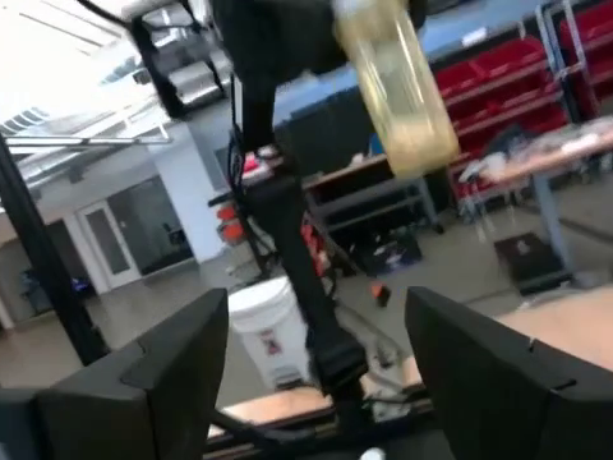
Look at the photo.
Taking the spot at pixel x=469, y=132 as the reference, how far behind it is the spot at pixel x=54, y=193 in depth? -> About 0.92 metres
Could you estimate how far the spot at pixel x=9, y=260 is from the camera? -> About 4.62 metres
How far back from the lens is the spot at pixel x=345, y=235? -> About 4.39 metres
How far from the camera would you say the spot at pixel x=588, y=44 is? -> About 3.83 metres
